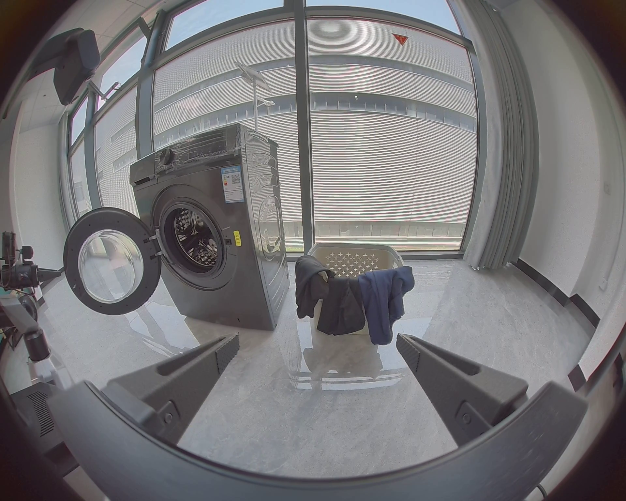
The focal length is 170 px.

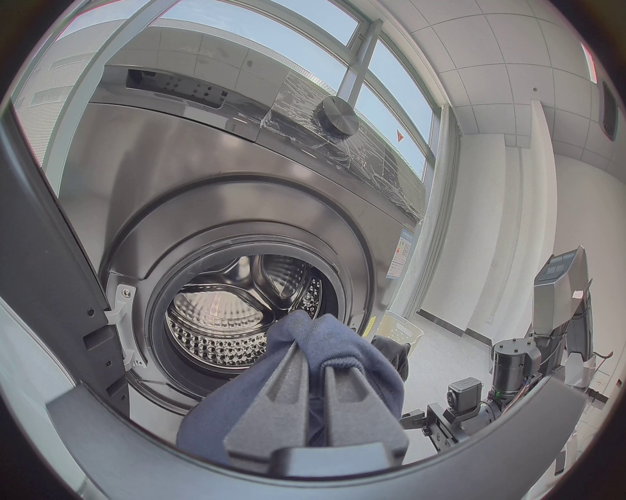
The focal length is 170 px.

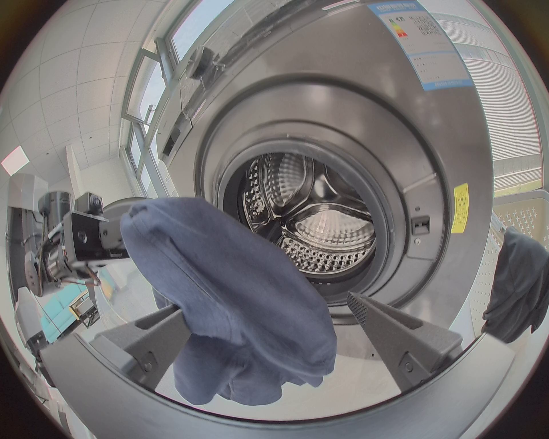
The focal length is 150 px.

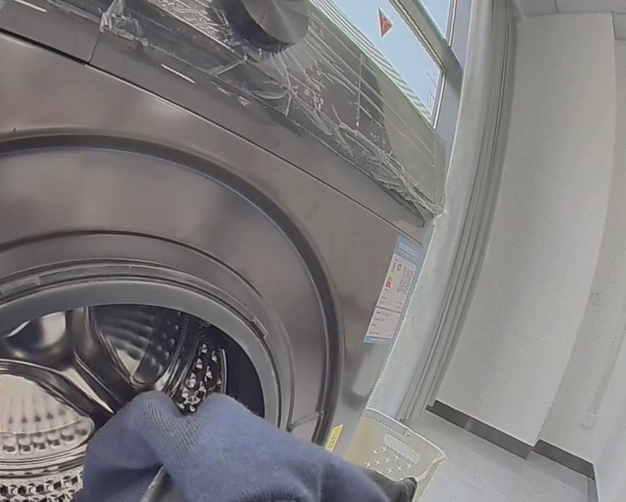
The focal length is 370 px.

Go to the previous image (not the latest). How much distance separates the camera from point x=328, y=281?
30.4 cm
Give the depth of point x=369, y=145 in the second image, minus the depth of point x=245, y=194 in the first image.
-25.1 cm
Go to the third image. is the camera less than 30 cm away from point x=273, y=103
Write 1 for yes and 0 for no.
1
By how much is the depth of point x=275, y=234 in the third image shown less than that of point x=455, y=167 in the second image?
106.0 cm
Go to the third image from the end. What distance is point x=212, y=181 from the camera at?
14.7 cm
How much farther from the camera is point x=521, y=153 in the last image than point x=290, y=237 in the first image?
92.0 cm
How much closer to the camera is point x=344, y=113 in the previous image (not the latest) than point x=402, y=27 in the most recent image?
152.5 cm
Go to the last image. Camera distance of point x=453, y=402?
227.7 cm
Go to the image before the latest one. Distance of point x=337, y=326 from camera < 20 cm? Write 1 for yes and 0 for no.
0
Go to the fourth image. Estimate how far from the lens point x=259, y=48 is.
20.5 cm
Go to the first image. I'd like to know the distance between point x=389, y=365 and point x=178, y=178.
104.2 cm
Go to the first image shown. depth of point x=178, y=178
46.0 cm
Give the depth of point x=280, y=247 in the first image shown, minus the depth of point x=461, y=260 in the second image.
-84.3 cm
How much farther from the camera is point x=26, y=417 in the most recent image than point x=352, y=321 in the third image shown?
13.9 cm
